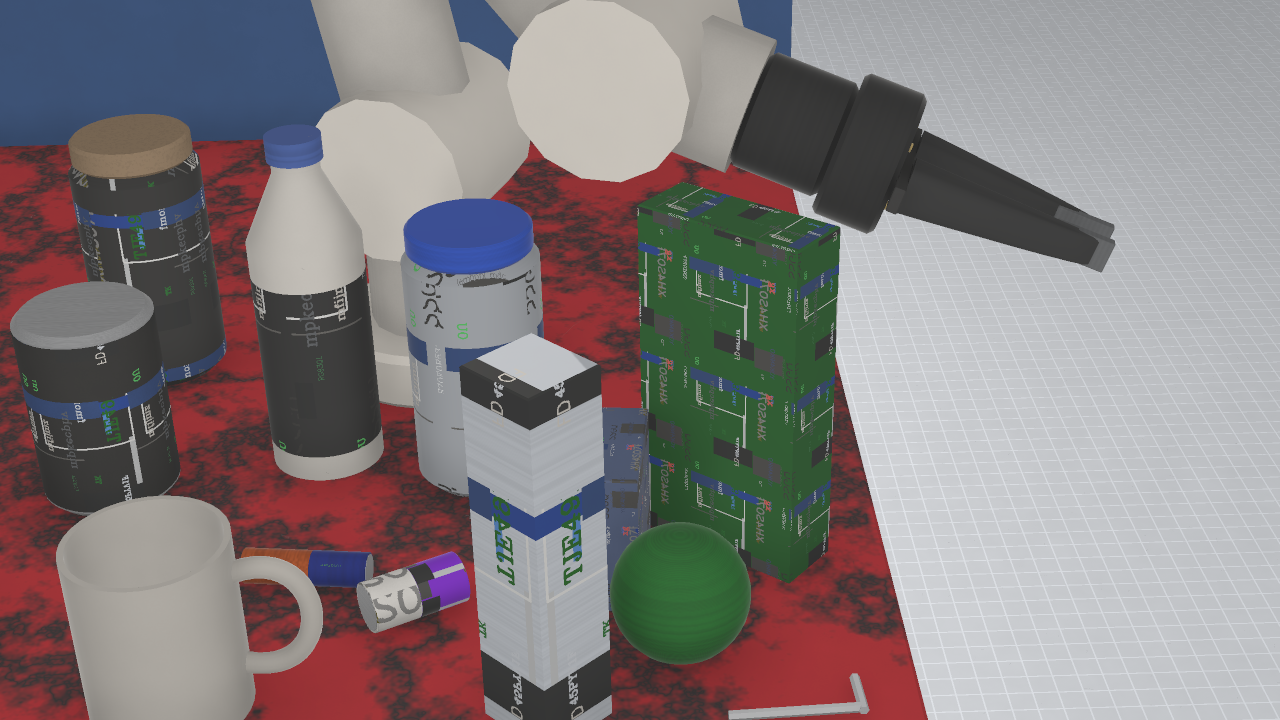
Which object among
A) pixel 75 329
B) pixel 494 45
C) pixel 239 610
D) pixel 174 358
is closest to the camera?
pixel 239 610

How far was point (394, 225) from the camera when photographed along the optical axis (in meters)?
1.02

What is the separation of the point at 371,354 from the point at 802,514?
0.862 feet

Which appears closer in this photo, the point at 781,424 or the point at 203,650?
the point at 203,650

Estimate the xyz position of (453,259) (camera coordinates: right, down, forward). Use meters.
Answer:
(-0.095, -0.051, 0.907)

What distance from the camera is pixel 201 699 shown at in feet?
2.59

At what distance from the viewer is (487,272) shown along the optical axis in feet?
3.00

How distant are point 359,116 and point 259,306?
12.2 cm

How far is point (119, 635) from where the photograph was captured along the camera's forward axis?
2.508 feet

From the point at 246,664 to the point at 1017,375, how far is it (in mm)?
1970

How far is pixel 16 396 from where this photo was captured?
108.8 centimetres

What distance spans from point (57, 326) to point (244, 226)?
0.39 m

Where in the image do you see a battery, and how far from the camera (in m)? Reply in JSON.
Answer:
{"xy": [413, 592], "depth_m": 0.867}

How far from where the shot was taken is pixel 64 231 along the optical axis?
130.4cm

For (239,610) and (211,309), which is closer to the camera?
(239,610)

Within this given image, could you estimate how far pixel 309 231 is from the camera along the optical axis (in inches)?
36.74

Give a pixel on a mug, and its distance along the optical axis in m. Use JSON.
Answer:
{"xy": [174, 622], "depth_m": 0.766}

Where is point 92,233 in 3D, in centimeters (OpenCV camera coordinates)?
(-32.2, -7.4, 104.7)

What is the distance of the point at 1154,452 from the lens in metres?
2.44
